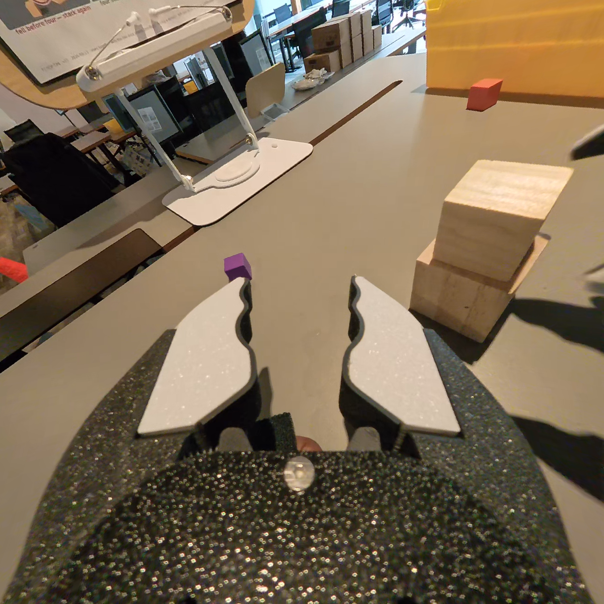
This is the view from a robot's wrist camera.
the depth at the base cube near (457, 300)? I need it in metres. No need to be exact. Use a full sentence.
In this image, the depth of the base cube near (457, 300) is roughly 0.15 metres.
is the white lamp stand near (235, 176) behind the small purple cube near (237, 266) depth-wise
Yep.
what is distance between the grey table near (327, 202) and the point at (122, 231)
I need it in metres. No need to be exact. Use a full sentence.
Measured in 3D, the distance from the grey table near (327, 202) to the point at (122, 231) is 0.32 metres.
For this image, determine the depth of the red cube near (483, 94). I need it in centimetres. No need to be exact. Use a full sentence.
The red cube near (483, 94) sits 33 centimetres from the camera.
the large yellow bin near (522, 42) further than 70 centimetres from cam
Nope.
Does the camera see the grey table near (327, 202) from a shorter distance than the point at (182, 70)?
Yep.
